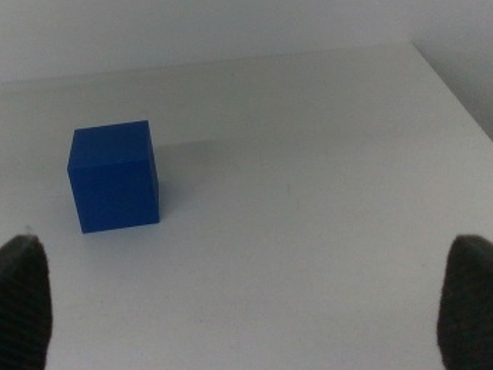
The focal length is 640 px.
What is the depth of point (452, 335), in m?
0.11
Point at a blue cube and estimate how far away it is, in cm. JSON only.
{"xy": [112, 157], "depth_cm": 39.6}
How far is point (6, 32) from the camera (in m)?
0.61
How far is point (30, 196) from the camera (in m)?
0.46
